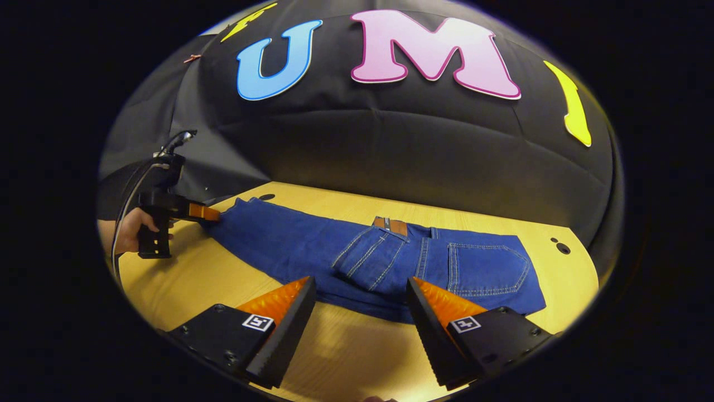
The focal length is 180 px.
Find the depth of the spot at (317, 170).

514 millimeters

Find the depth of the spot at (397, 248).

238 millimeters

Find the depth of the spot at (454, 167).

345 millimeters

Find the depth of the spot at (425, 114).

297 millimeters

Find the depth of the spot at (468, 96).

235 millimeters

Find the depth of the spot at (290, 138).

459 millimeters

